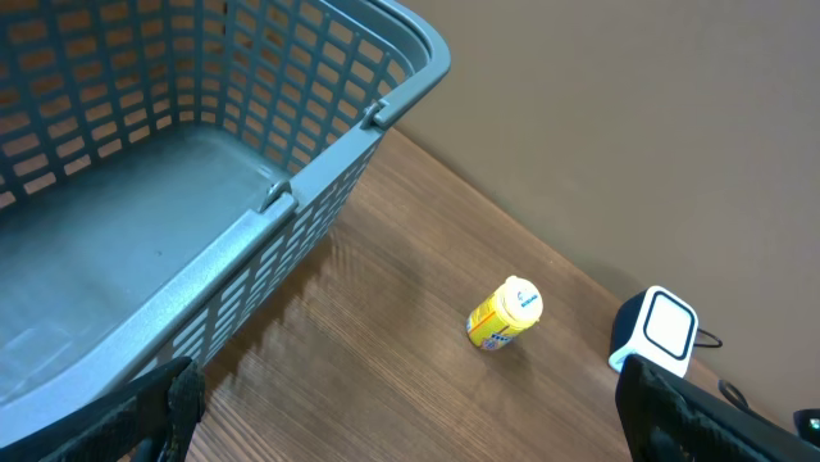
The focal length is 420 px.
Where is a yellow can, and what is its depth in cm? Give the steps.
Pixel: (508, 312)
Edges: (488, 298), (520, 332)
Span in the image = √((520 − 488)² + (332 − 298)²) = 47 px
Real span ≈ 5.2 cm
Distance = focal length × real span ÷ span in the image = 420 × 5.2 ÷ 47 = 46.5 cm
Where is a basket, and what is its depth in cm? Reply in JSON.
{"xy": [200, 111], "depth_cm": 51.3}
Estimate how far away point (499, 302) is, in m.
0.476
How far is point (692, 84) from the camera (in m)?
0.509
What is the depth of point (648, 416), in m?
0.083
